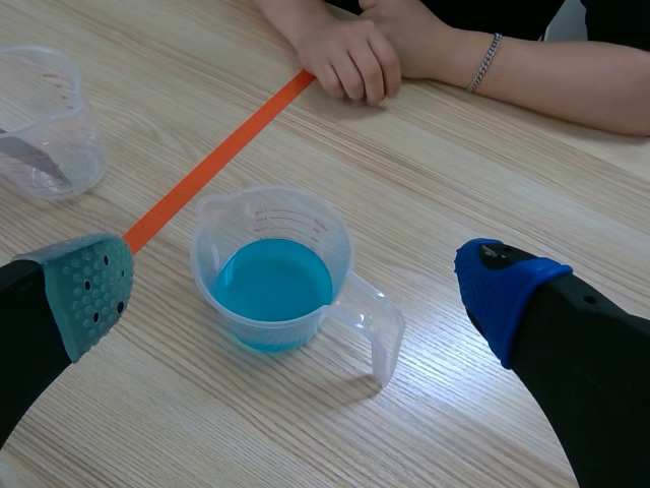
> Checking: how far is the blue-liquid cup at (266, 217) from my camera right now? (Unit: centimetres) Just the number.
27
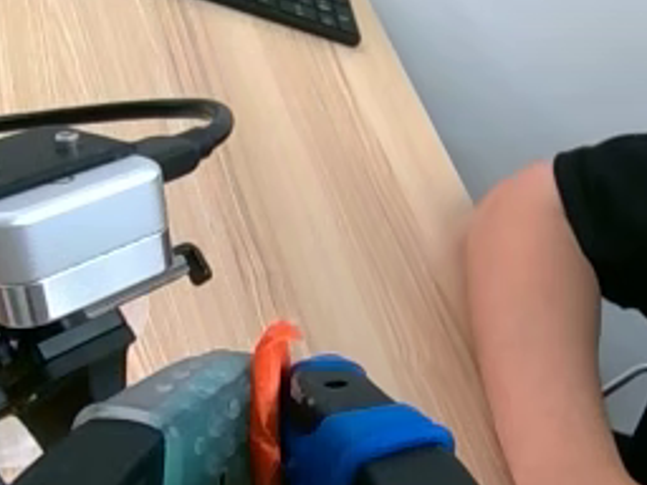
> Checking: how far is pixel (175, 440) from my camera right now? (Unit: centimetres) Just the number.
10
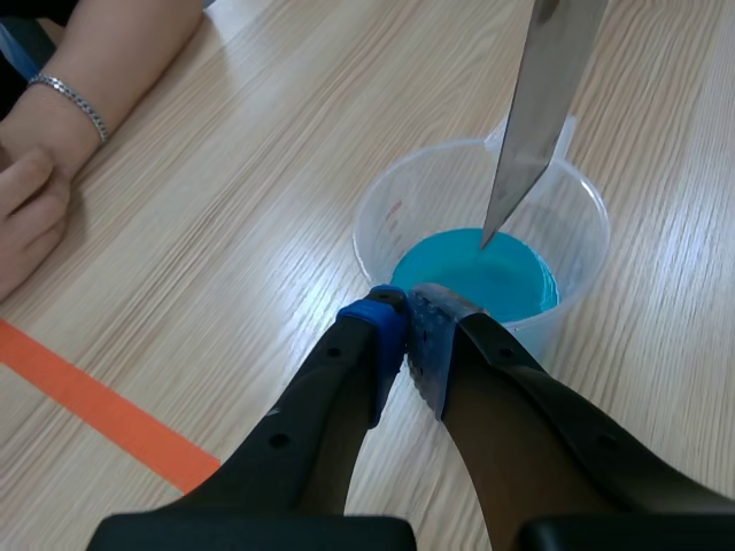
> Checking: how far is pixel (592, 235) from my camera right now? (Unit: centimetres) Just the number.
17
